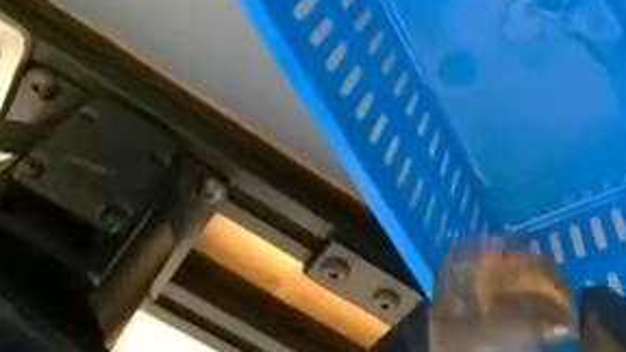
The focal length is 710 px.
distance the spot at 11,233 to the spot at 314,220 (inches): 3
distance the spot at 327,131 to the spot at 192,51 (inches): 3
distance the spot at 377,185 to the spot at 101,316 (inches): 3
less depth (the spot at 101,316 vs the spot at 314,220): spot at 101,316
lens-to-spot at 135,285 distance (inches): 8
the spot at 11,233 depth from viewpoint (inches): 7
